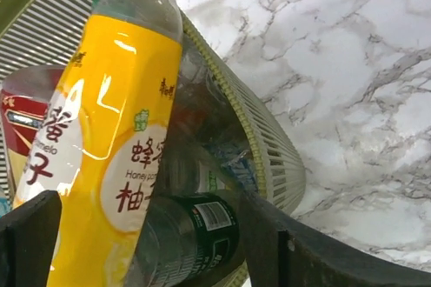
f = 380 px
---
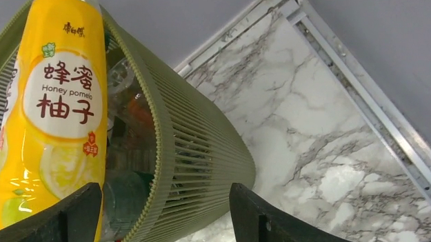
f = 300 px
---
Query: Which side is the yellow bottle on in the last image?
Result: left
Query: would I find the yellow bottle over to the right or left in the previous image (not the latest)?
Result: left
